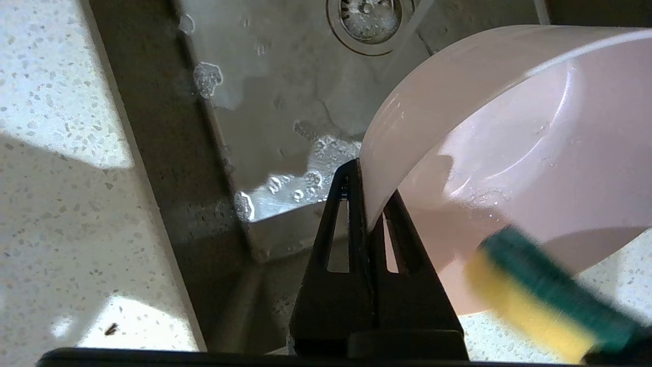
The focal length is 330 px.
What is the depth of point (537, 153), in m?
0.15
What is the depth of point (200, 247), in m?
0.26
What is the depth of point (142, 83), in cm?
24.3
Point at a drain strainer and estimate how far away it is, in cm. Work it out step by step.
Position in the image: (365, 20)
Opposite edges: (341, 22), (400, 22)
Size in the image = 400 − 341 = 59 px
True size ≈ 8.2 cm
Distance from the camera = focal length × true size ÷ size in the image = 330 × 8.2 ÷ 59 = 45.9 cm
